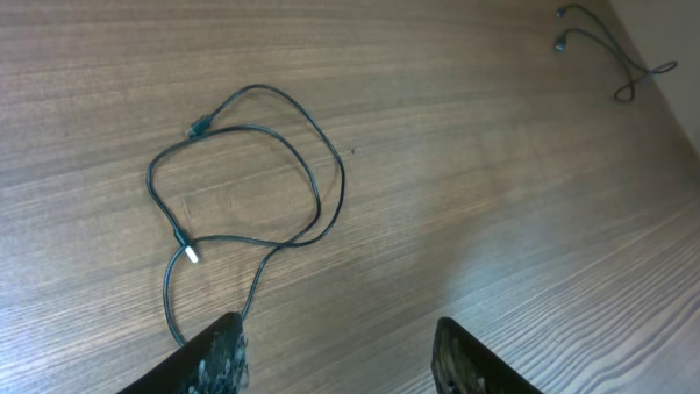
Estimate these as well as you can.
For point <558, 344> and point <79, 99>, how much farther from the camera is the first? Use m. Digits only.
0.138
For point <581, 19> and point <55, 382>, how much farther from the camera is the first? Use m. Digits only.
0.509
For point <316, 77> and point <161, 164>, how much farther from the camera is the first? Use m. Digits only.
0.104
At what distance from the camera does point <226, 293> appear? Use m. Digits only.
0.315
